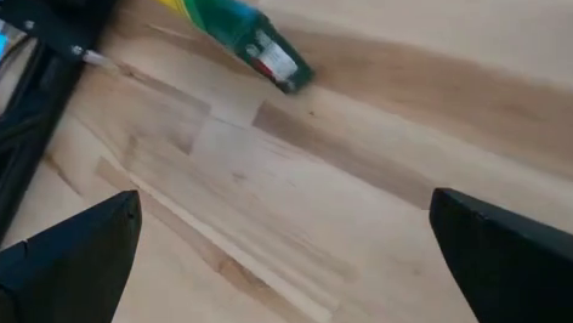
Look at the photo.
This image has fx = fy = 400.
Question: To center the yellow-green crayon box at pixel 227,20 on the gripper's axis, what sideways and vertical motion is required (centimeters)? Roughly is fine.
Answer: Left by 3 centimetres and up by 4 centimetres.

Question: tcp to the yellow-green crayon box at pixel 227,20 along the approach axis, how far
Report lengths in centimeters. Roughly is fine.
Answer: 13 centimetres.

